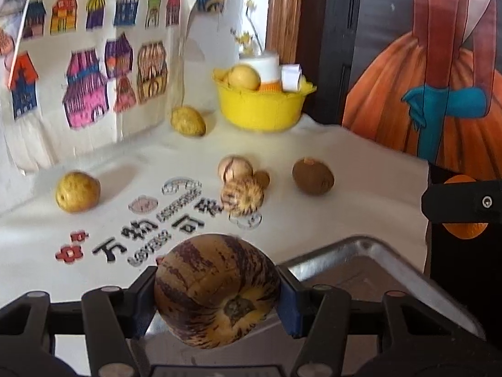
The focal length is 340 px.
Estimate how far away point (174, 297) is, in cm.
11.8
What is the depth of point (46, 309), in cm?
8.2
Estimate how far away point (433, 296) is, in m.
0.291
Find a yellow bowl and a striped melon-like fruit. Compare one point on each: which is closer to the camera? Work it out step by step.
Yellow bowl: pixel (251, 110), depth ≈ 63.6 cm
Striped melon-like fruit: pixel (216, 286), depth ≈ 11.7 cm
Compare the depths: 11.7 < 63.6
Closer to the camera: striped melon-like fruit
